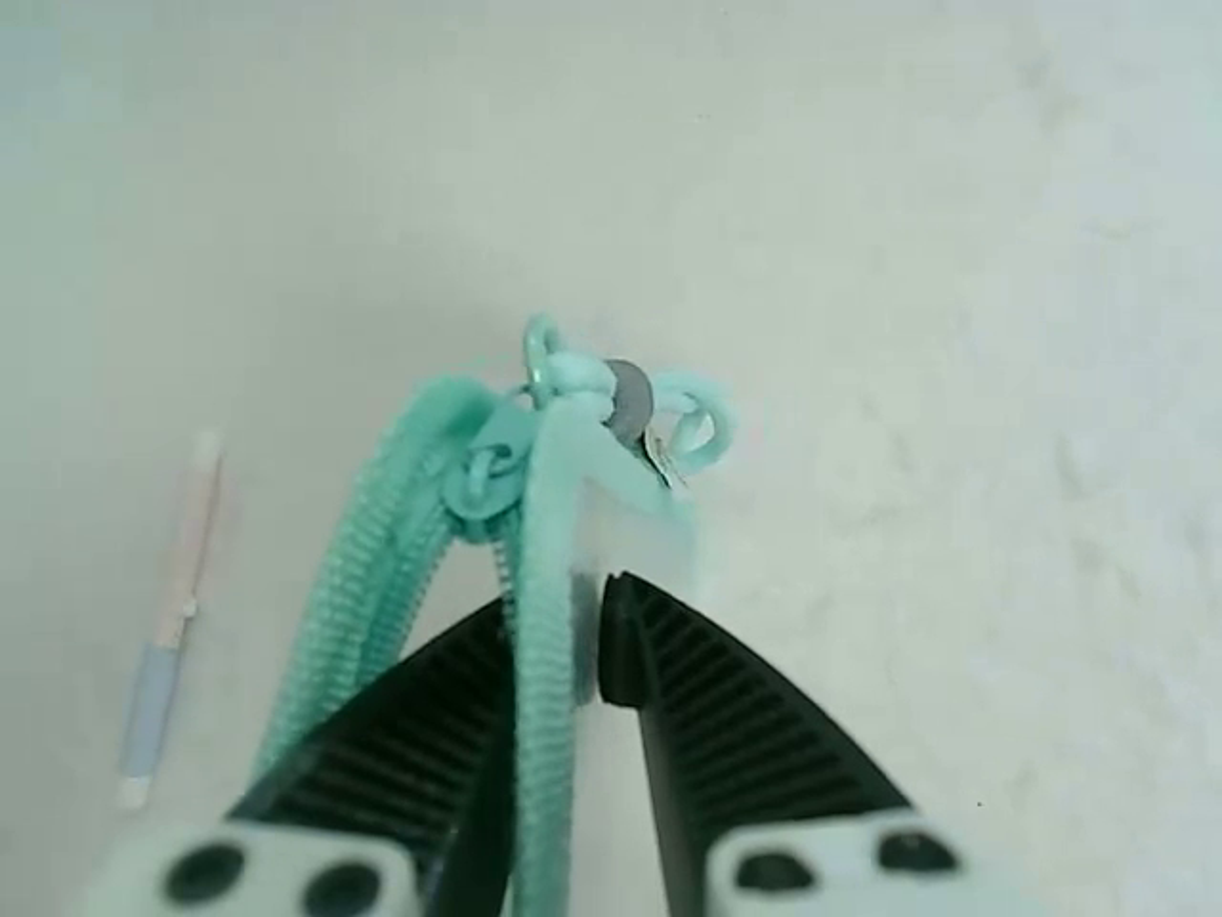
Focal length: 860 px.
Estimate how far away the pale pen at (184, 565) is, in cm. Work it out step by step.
Physical size ≈ 13.8 cm
Edge pixels: (126, 806), (217, 435)
Size in the image = √((217 - 126)² + (806 - 435)²) = 382 px
Depth = focal length · physical size / size in the image = 860 · 13.8 / 382 = 31.1 cm
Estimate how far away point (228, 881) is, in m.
0.074
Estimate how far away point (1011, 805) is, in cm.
26.1
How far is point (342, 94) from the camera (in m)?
0.314
